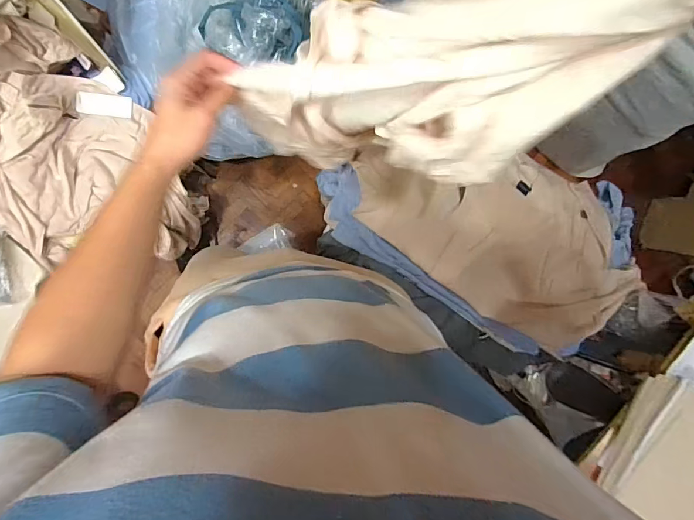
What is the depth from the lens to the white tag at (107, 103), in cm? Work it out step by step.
Edge pixels: (75, 103), (133, 108)
True span parallel to the image plane: about 13.7 cm
Span in the image = sqrt((133 - 75)^2 + (108 - 103)^2) = 58 px
Focal length: about 420 px
Depth = focal length * true span / span in the image = 420 * 13.7 / 58 = 99.2 cm
